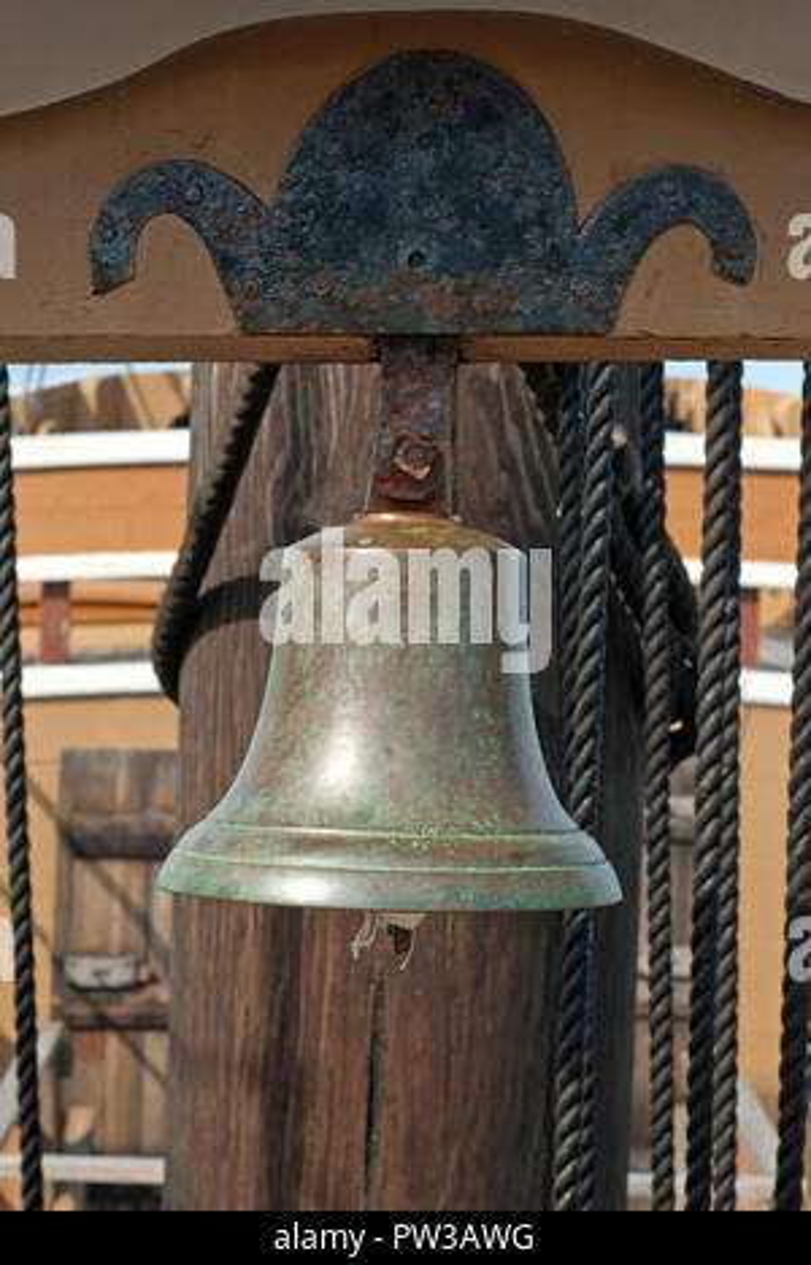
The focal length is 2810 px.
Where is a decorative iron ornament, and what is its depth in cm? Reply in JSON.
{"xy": [425, 220], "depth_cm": 183.8}
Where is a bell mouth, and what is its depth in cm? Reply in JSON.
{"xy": [393, 879], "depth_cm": 176.4}
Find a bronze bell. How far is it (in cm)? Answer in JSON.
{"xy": [393, 766], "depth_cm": 184.7}
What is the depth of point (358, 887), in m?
1.763
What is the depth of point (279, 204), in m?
1.848
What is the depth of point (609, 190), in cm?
184.0
